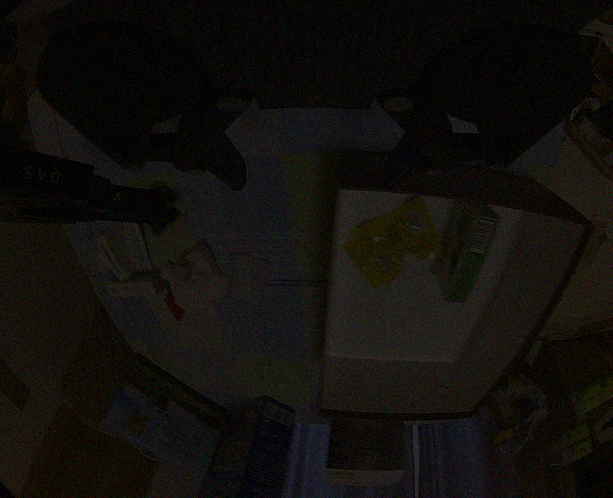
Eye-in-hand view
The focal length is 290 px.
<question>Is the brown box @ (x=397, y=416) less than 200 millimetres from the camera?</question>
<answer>Nope.</answer>
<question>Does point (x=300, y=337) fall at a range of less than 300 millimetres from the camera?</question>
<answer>Nope.</answer>
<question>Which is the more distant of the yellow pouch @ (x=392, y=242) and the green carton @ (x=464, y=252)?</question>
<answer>The yellow pouch.</answer>
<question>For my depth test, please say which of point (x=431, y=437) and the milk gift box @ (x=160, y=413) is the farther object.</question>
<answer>Point (x=431, y=437).</answer>
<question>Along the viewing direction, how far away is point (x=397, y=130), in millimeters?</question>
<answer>Roughly 261 millimetres.</answer>
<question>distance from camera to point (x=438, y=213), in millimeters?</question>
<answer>Roughly 301 millimetres.</answer>
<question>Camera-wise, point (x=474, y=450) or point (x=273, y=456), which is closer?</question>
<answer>Point (x=273, y=456).</answer>
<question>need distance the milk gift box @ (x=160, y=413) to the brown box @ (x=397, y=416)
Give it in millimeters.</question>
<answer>Roughly 510 millimetres.</answer>
